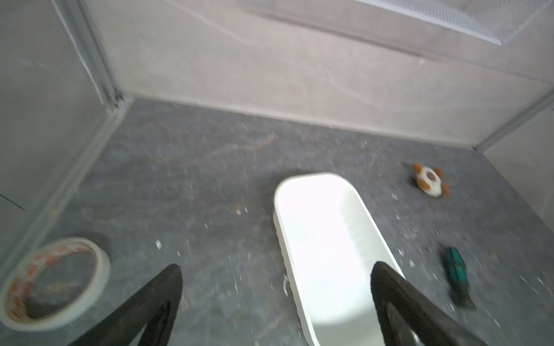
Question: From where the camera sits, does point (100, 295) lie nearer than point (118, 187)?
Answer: yes

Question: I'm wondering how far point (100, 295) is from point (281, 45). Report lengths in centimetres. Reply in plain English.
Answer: 50.8 centimetres or so.

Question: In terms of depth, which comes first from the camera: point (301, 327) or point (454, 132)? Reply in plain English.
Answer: The closer one is point (301, 327).

